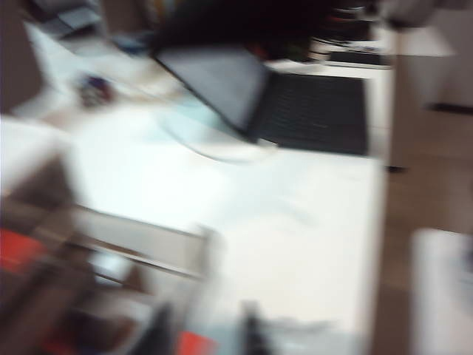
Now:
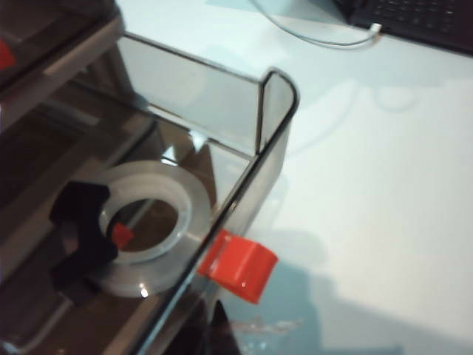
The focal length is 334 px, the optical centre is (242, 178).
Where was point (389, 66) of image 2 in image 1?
[285, 171]
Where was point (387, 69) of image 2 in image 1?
[285, 174]
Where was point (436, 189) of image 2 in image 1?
[334, 261]
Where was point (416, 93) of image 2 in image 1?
[308, 189]
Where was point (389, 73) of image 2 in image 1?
[286, 177]
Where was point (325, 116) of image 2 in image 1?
[245, 218]
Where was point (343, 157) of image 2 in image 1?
[263, 249]
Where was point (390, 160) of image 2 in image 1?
[298, 244]
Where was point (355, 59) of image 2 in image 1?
[261, 170]
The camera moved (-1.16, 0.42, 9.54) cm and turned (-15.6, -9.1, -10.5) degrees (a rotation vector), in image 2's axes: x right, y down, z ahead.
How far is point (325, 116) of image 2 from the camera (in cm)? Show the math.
Match in image 1: (245, 218)
Lens distortion: small
With the camera's turn undone = (245, 218) rotated by (15.6, 9.1, 10.5) degrees = (300, 132)
Parallax in x = 300 - 325 = -25 px
Pixels from centre = 300 - 242 = 58 px
Depth = (focal length * move right - pixels from centre * move ahead) / parallax = (334 * (-1.16) - 58 * 9.54) / (-25) = (-387.44 - 553.32) / (-25) = -940.76 / (-25) = 37.6 cm
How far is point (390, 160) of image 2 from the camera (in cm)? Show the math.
Match in image 1: (298, 244)
Lens distortion: small
With the camera's turn undone = (298, 244) rotated by (15.6, 9.1, 10.5) degrees = (348, 167)
Parallax in x = 348 - 390 = -42 px
Pixels from centre = 348 - 242 = 106 px
Depth = (focal length * move right - pixels from centre * move ahead) / parallax = (334 * (-1.16) - 106 * 9.54) / (-42) = (-387.44 - 1011.24) / (-42) = -1398.68 / (-42) = 33.3 cm
